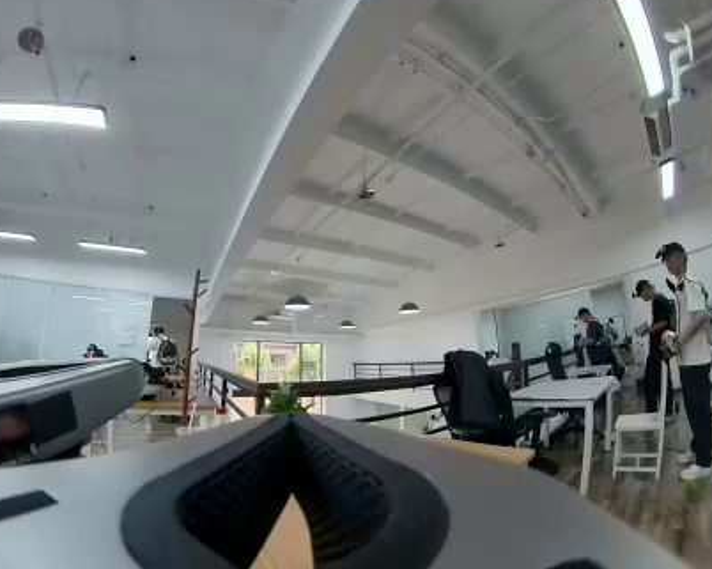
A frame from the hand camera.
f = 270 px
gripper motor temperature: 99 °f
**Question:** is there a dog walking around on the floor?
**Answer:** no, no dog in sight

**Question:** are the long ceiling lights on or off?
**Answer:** the long ceiling lights are on.

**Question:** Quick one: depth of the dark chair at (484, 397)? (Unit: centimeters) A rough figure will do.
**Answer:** 175 centimeters.

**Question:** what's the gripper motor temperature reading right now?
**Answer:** the gripper motor is reading 99 °f.

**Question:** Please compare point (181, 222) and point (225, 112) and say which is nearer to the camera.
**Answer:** Point (225, 112).

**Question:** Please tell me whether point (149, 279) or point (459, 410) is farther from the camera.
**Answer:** Point (149, 279).

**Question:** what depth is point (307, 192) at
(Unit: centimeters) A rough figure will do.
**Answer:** 403 centimeters.

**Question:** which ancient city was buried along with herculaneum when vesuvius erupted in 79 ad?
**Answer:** pompeii

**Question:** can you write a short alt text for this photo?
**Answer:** a wide-angle view of a bright upstairs workspace with white desks, a railing and a few people standing around.

